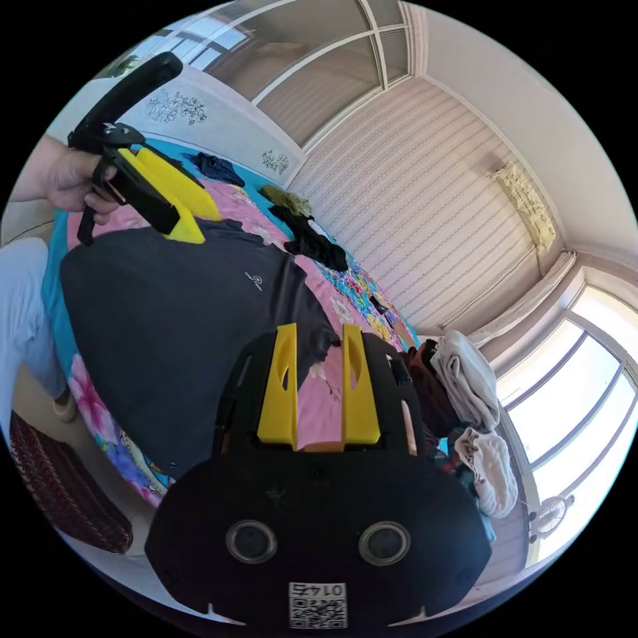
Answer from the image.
* **nearer the camera, the point at (x=361, y=231) or the point at (x=253, y=310):** point at (x=253, y=310)
* **nearer the camera, the point at (x=283, y=203) or the point at (x=244, y=401):** point at (x=244, y=401)
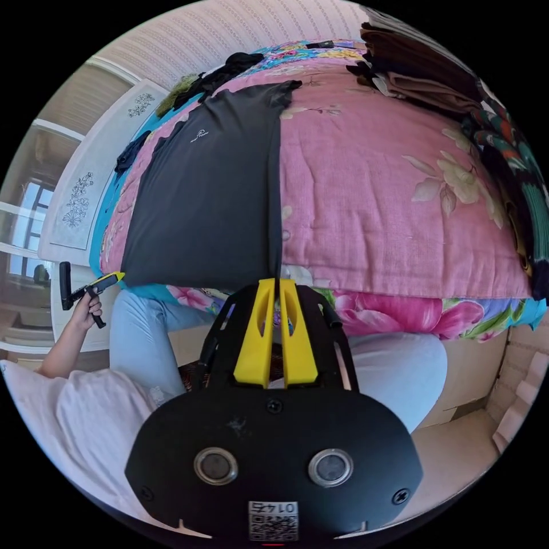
* **nearer the camera, the point at (x=413, y=284) or the point at (x=348, y=147):** point at (x=413, y=284)
* **nearer the camera, the point at (x=211, y=253) or the point at (x=384, y=394):** point at (x=384, y=394)
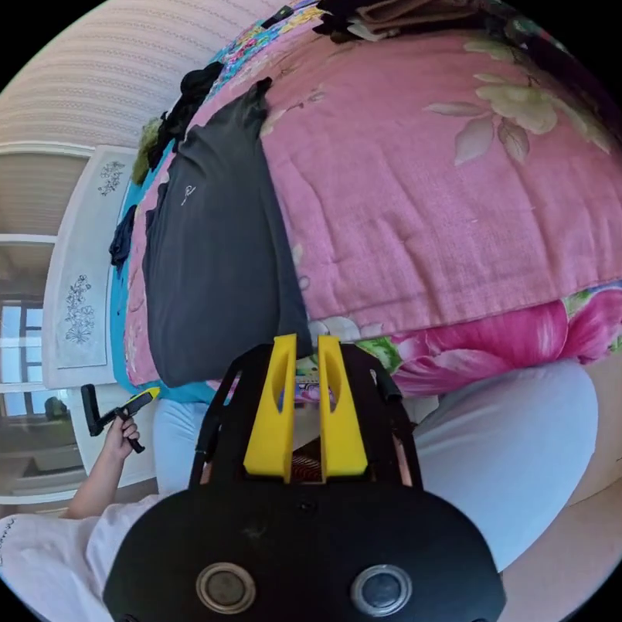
* **nearer the camera, the point at (x=179, y=337) or the point at (x=173, y=190):** point at (x=179, y=337)
* **nearer the camera, the point at (x=392, y=312) or the point at (x=138, y=346):** point at (x=392, y=312)
